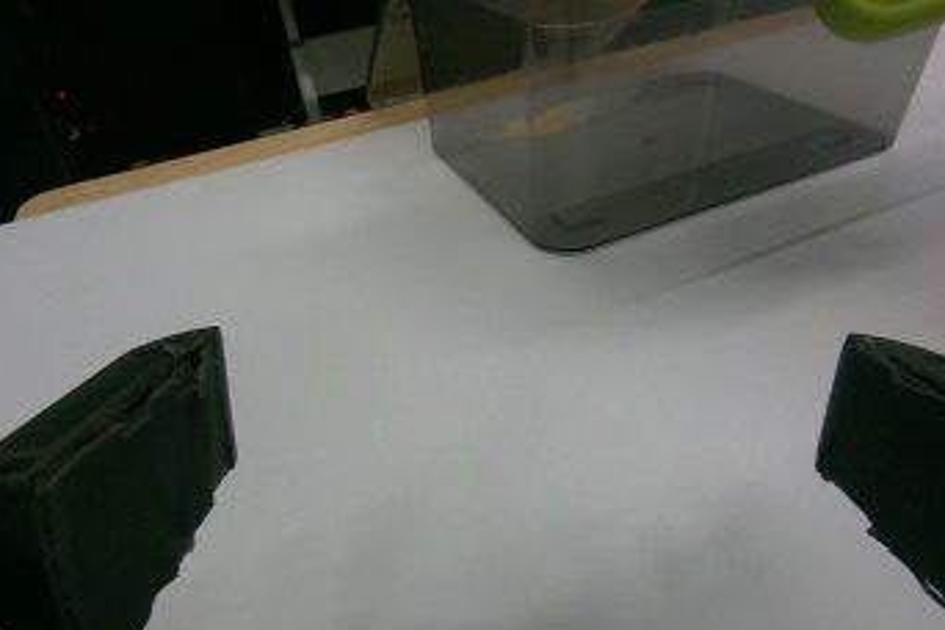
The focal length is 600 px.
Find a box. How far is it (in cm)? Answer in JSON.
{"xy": [625, 111], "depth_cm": 24.1}
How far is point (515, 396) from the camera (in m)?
0.21
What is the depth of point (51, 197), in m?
0.43
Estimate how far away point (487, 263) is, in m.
0.28
